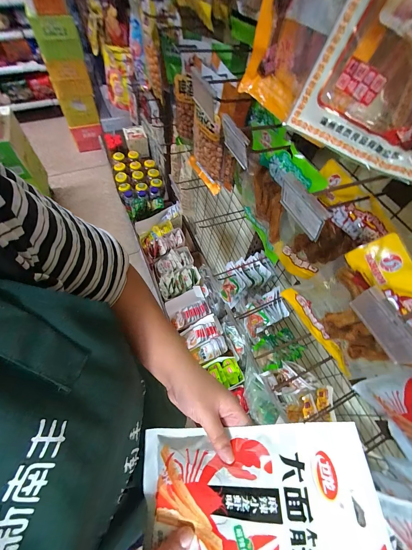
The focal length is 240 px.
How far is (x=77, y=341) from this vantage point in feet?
0.652

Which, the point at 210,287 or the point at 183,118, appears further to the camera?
the point at 210,287

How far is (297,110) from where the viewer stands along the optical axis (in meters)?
0.245

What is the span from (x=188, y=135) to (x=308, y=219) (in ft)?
1.713

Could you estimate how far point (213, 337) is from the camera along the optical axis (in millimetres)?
1074

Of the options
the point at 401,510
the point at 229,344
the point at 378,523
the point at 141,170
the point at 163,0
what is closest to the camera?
the point at 378,523

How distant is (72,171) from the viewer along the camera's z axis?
1.745 meters

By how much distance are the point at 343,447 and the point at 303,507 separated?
6.5 cm

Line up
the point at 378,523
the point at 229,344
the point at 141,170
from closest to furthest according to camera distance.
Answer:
the point at 378,523, the point at 229,344, the point at 141,170

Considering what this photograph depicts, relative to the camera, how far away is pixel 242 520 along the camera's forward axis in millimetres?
226

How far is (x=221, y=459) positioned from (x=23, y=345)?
0.743 feet

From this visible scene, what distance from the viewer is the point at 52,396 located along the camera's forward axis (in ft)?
0.569

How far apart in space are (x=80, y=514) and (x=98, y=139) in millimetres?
1878

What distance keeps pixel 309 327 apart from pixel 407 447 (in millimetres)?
211

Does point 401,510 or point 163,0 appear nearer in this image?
point 401,510

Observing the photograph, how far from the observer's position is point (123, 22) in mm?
695

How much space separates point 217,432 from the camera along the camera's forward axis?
26.4 cm

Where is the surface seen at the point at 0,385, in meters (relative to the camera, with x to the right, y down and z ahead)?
(-0.130, 0.070, 0.152)

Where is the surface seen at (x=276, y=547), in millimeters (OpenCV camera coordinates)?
(61, 237, 209)

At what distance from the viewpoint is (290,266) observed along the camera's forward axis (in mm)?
502

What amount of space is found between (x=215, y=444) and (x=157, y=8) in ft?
2.874

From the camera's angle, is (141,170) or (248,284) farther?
(141,170)

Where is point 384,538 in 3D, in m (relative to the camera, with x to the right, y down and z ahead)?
(0.148, 0.218, 0.199)
